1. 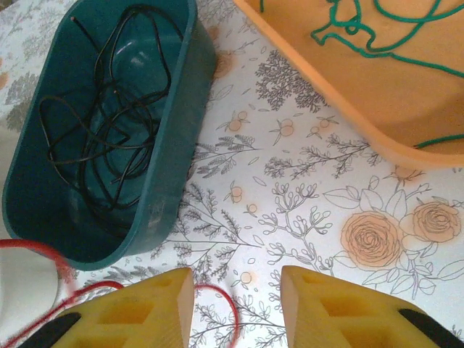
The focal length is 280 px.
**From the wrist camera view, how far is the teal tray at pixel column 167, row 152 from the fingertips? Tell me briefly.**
Something like 0.14 metres.

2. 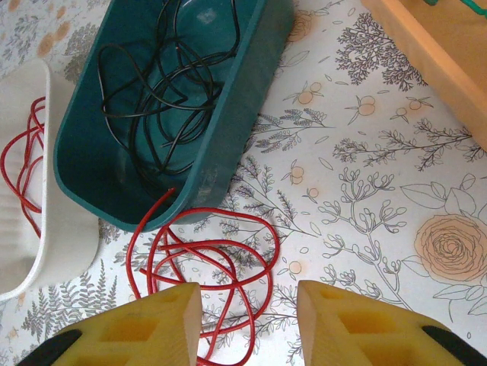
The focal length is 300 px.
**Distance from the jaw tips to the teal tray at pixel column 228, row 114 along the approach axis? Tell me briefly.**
Looks like 0.13 metres.

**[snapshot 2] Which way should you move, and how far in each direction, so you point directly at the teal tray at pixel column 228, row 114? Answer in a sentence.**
Move 0.01 metres to the left and 0.03 metres up to align with the teal tray at pixel column 228, row 114.

